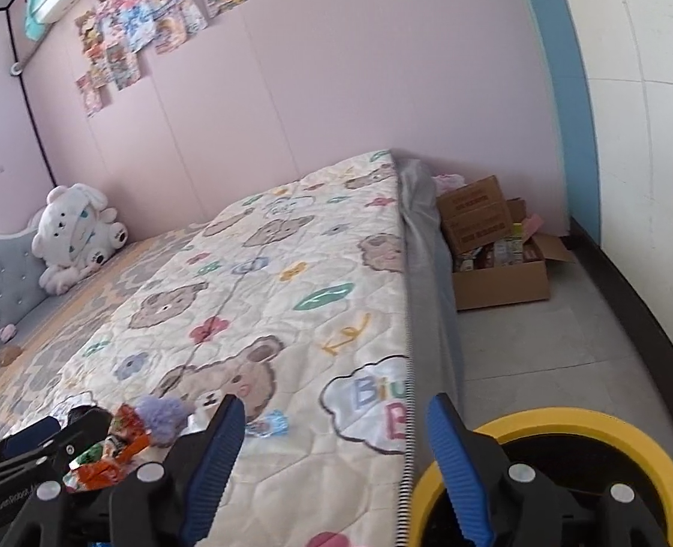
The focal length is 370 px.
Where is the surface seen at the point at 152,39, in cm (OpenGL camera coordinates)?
(-96.0, 125.7, -147.6)

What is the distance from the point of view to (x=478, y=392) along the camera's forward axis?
40.58 inches

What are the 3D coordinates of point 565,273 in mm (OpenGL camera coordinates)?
(1007, 21, -1401)

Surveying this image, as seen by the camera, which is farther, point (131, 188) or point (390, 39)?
point (131, 188)

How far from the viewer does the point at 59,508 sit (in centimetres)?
5.5

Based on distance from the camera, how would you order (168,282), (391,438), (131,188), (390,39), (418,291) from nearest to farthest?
1. (391,438)
2. (418,291)
3. (168,282)
4. (390,39)
5. (131,188)

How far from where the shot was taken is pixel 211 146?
5.712 feet

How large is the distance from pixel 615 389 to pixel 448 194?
36.15 inches

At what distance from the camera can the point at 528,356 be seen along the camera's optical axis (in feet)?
3.557

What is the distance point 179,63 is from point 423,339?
1.817m

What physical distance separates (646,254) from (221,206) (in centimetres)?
190.0

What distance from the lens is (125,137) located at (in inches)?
70.89

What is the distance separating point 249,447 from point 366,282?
1.118ft

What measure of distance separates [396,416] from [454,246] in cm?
119.0

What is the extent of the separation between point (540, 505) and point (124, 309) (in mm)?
1114

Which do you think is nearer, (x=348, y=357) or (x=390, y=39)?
(x=348, y=357)

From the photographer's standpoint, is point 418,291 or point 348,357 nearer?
point 348,357

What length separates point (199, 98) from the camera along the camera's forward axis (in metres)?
1.624

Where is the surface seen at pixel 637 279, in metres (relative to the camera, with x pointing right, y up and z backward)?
(0.926, 0.005, -0.854)

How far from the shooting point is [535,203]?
1.515m

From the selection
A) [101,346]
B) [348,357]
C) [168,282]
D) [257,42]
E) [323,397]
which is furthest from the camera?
[257,42]

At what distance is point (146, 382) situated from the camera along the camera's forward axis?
549 mm

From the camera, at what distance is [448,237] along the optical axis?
142.3 centimetres
